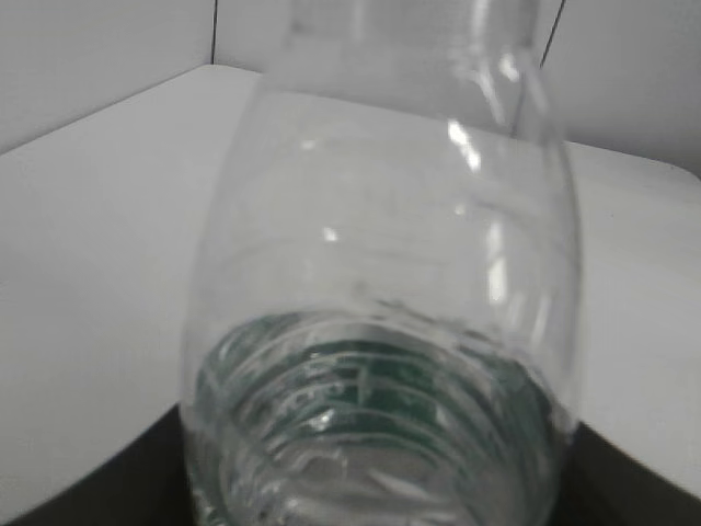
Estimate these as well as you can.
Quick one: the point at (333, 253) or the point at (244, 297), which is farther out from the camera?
the point at (333, 253)
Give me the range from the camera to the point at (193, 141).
around 441 millimeters
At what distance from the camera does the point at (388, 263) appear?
around 323 millimeters
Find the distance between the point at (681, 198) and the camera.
around 534 millimeters
